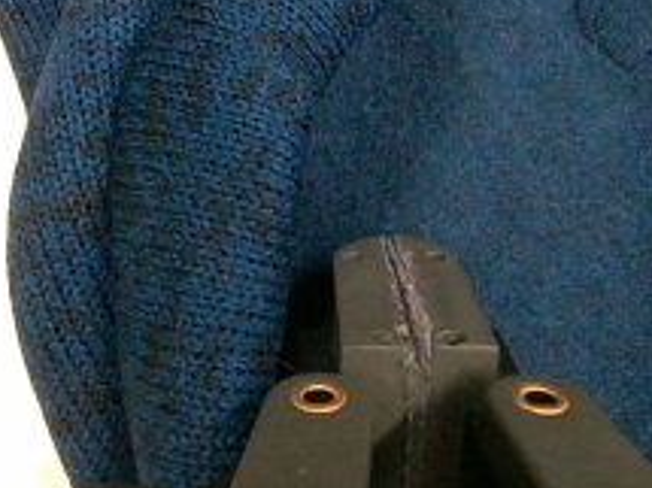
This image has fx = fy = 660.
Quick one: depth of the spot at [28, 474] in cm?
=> 12.9
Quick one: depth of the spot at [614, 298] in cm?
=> 13.9
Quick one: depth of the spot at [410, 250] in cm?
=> 10.8
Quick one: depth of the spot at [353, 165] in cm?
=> 13.5
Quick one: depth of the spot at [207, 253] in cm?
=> 9.3
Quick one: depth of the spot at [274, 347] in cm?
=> 9.2
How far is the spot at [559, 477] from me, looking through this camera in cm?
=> 6.1
